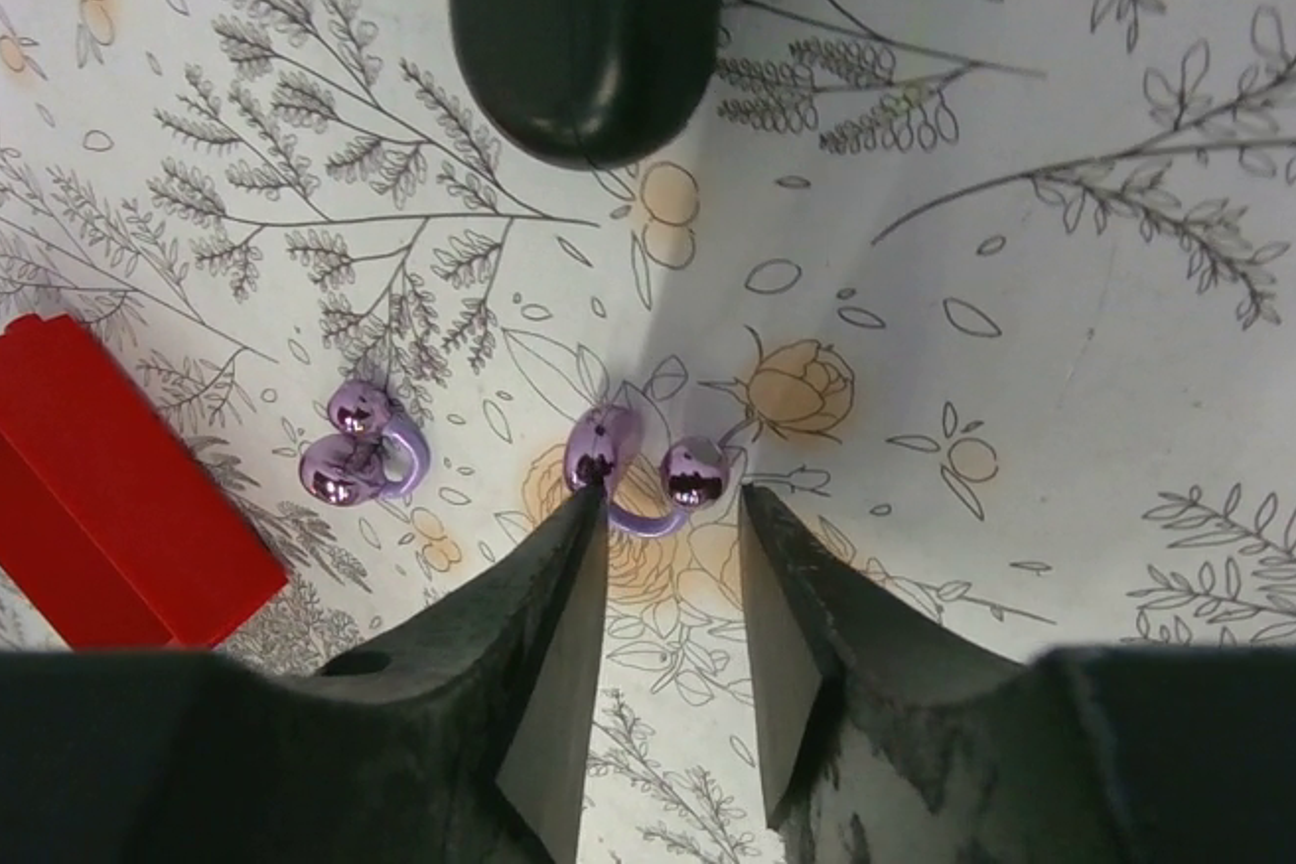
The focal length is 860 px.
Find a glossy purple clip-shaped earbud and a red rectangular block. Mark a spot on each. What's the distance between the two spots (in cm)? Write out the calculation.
Glossy purple clip-shaped earbud: pixel (340, 468), depth ≈ 18.8 cm
Red rectangular block: pixel (50, 458), depth ≈ 21.3 cm
Offset across the image ≈ 8.4 cm
Depth offset = 21.3 − 18.8 = 2.5 cm
Straight-line distance = √(offset across the image² + depth offset²) = √(8.4² + 2.5²) = 8.8 cm
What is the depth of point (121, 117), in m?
0.192
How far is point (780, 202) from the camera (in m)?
0.130
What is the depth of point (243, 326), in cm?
20.3
